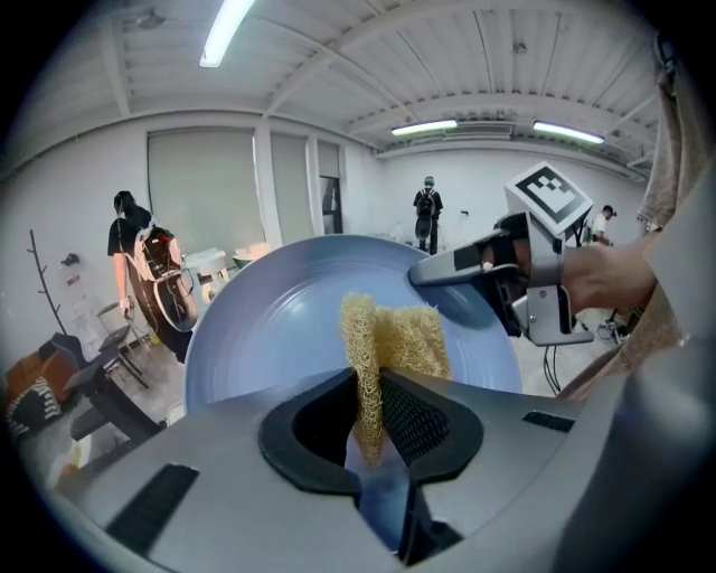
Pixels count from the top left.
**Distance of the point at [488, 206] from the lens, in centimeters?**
Looks like 309 centimeters.

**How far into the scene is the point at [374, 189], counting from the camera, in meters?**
About 4.22 meters.

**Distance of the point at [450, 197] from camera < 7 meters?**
yes

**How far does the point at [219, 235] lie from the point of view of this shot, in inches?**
76 inches or so.

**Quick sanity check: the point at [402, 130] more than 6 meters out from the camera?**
no

